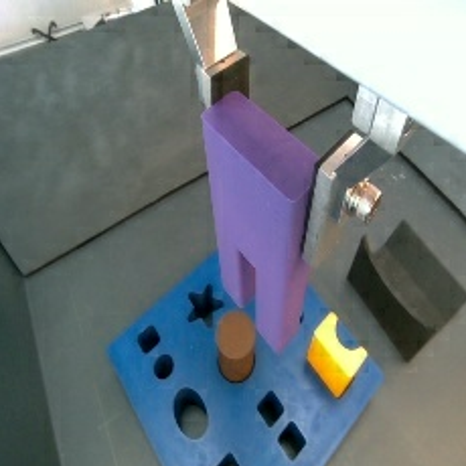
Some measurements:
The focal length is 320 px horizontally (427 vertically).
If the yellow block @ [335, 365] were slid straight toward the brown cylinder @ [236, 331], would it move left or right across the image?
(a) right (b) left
b
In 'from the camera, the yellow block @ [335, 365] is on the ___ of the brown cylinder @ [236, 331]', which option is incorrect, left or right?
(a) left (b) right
a
